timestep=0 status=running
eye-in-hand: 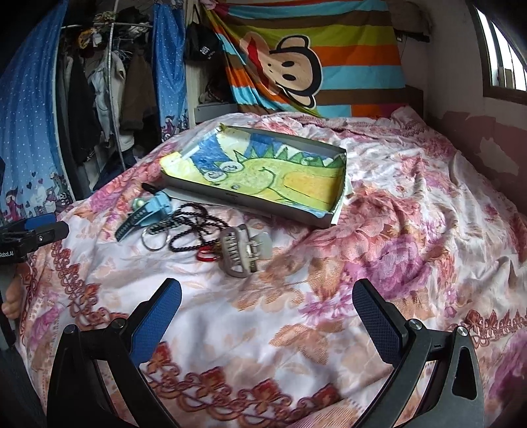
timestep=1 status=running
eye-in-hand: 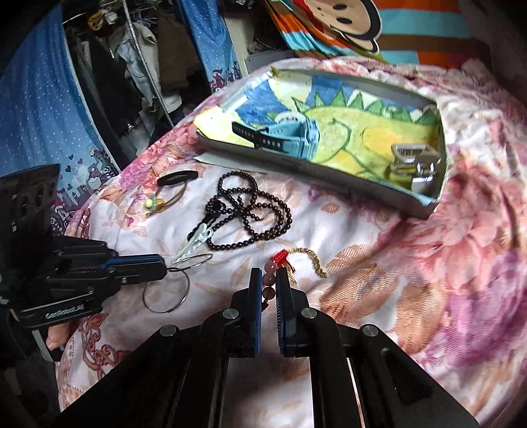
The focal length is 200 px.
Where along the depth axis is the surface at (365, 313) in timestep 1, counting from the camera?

Approx. 114 mm

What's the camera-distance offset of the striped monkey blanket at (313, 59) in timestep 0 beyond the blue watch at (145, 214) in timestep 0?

Approx. 925 mm

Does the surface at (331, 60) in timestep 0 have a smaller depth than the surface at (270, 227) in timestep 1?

No

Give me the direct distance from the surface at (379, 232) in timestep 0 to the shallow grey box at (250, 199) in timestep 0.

Approx. 201 mm

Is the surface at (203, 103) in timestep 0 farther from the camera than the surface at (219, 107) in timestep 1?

Yes

